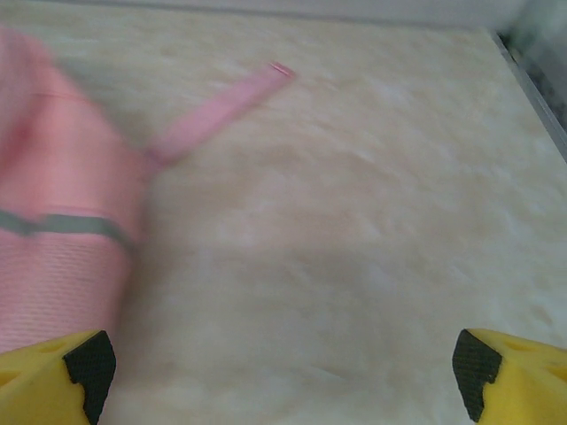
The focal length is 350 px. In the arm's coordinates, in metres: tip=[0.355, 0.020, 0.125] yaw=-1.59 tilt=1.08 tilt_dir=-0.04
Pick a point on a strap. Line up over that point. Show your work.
Strap: at (217, 111)
Going straight down, the gripper lands at: (273, 406)
Offset right in the image: about -0.053 m
Offset up in the image: about 0.233 m
Image right, in the arm's axes = (cos(yaw), sin(yaw)) = (cos(-1.59), sin(-1.59)) = (-0.019, -1.000)
Image up, in the arm's axes = (-sin(yaw), cos(yaw)) = (1.000, -0.019)
Move = offset right * image right + offset up * image up = -0.053 * (-0.019, -1.000) + 0.233 * (1.000, -0.019) = (0.234, 0.049) m
Goal = tip + move = (0.355, 0.020) + (0.234, 0.049) = (0.589, 0.069) m
Distance to move = sqrt(0.234^2 + 0.049^2) = 0.239 m
Lined up already (within 0.02 m)? 0.239 >= 0.02, so no
